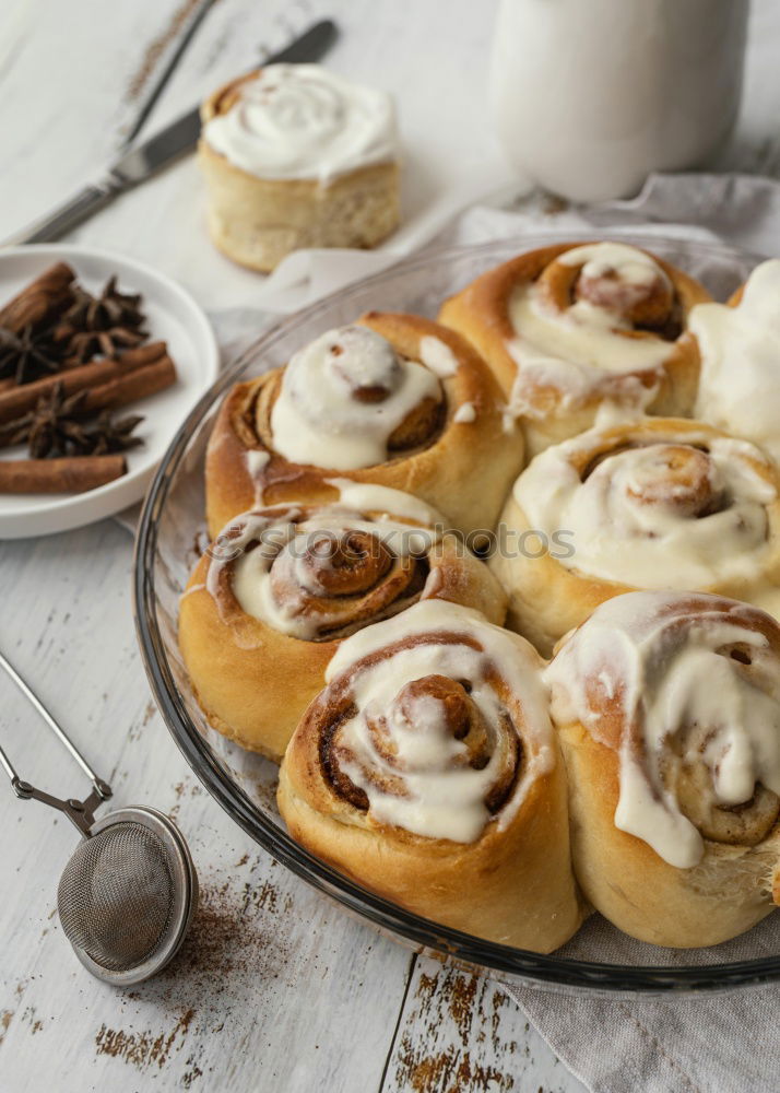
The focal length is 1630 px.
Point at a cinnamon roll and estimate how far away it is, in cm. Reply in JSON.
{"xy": [439, 778], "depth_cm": 35.8}
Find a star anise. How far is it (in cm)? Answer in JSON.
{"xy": [101, 324], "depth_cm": 53.1}
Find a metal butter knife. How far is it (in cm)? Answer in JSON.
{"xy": [157, 153], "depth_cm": 59.8}
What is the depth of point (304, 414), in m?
0.42
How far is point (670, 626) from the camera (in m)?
0.36
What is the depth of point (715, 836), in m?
0.36
